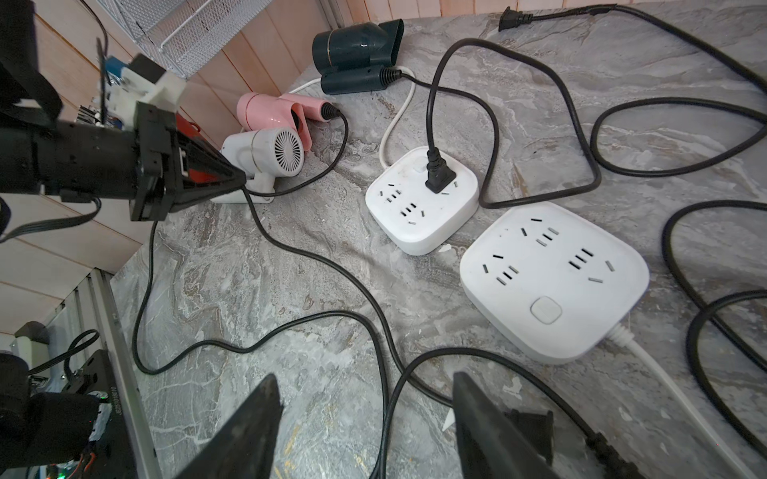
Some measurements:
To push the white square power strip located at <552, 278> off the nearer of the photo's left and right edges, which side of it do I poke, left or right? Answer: left
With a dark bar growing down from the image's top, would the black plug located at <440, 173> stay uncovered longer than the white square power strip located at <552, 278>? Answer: no
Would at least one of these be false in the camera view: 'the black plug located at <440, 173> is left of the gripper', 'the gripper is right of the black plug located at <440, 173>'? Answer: yes
